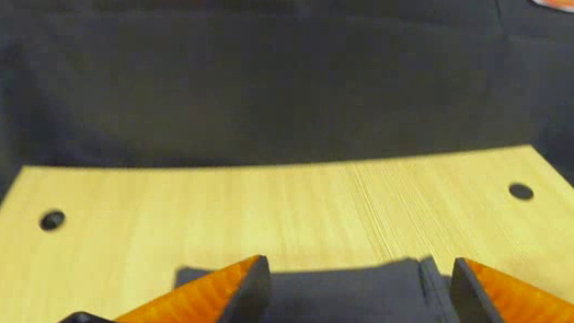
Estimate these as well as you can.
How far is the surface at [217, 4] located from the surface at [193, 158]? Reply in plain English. I get 32 centimeters.
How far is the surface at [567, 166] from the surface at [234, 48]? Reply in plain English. About 85 centimeters apart.
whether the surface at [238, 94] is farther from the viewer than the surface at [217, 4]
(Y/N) Y
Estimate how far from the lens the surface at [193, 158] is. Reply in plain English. It's 63 centimeters away.
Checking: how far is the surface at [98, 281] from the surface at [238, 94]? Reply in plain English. ~40 centimeters
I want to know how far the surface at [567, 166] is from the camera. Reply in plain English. It's about 69 centimeters away.
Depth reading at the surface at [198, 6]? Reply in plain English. Its depth is about 43 centimeters.
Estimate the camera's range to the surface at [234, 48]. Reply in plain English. It's 48 centimeters away.
